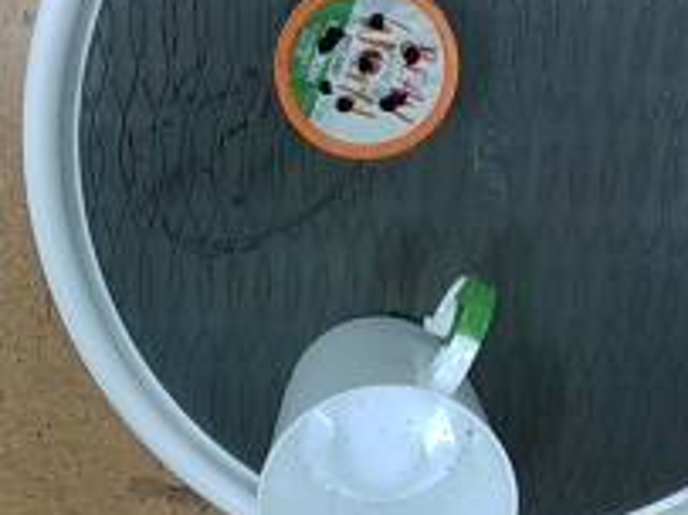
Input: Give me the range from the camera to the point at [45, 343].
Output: approx. 54.8 centimeters
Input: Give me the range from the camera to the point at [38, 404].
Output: approx. 55.7 centimeters
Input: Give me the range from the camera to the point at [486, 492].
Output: approx. 31.3 centimeters
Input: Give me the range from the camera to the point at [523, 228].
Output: approx. 35.0 centimeters
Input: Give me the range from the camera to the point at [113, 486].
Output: approx. 57.0 centimeters
